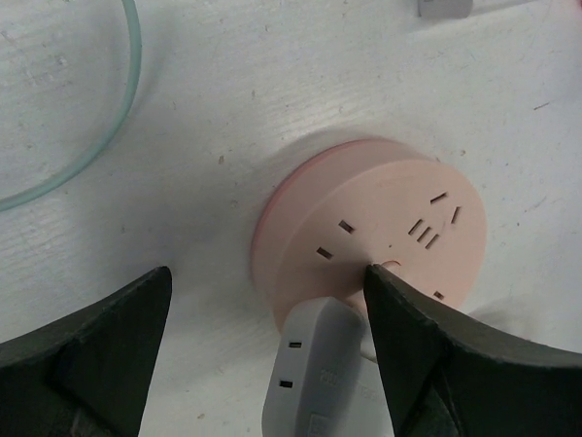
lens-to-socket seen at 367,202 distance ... 5.3 inches
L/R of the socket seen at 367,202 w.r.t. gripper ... Right
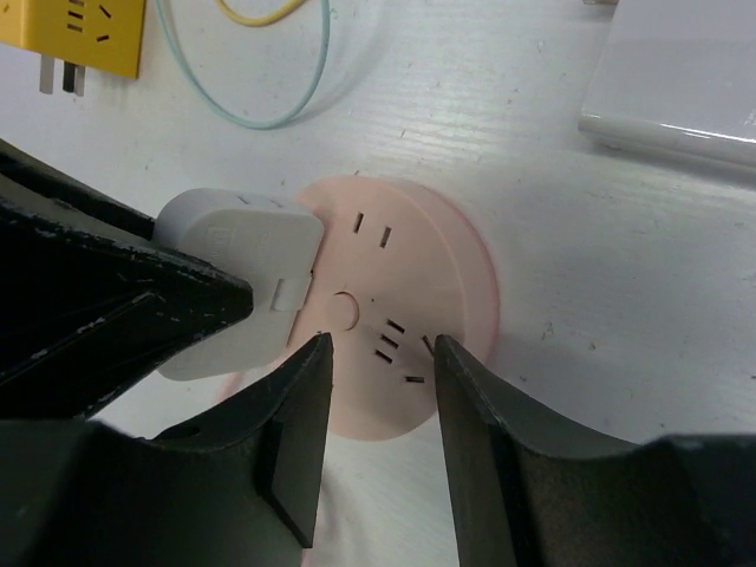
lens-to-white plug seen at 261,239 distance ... 5.9 inches
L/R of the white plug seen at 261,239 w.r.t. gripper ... Left
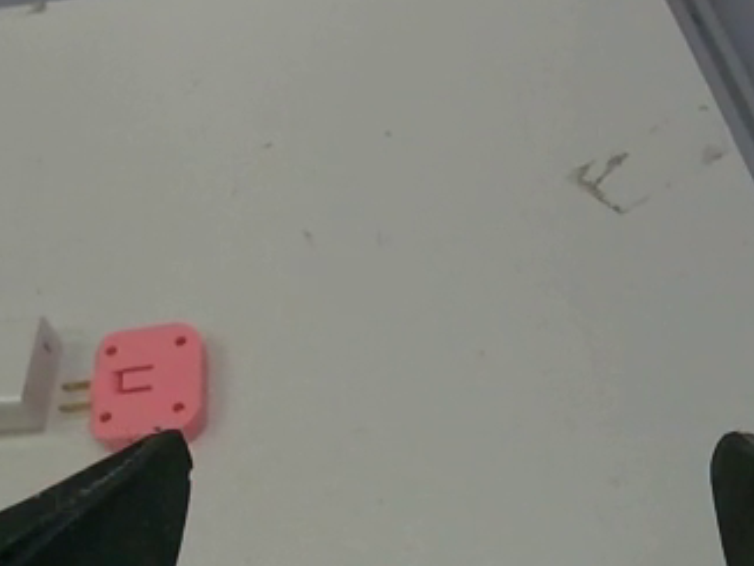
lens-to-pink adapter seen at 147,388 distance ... 17.8 inches
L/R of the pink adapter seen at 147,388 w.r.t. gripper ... Left
